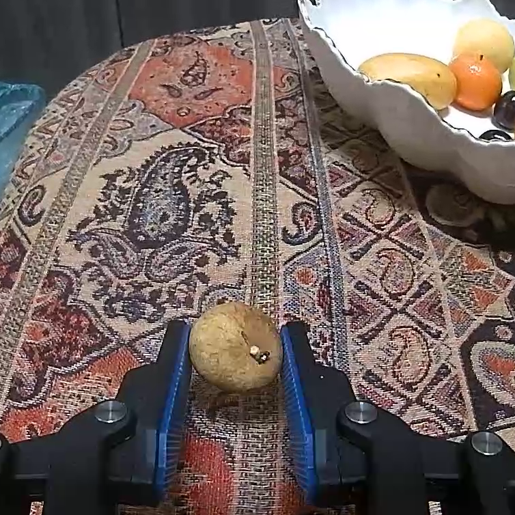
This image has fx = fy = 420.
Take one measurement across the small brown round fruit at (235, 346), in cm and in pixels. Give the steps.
Actual size ≈ 2.6 cm
Edge pixels: (235, 301), (235, 393)
Size in pixels = 393 − 301 = 92 px
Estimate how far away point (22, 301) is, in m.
0.164
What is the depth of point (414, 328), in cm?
16.0
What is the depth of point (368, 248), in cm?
19.0
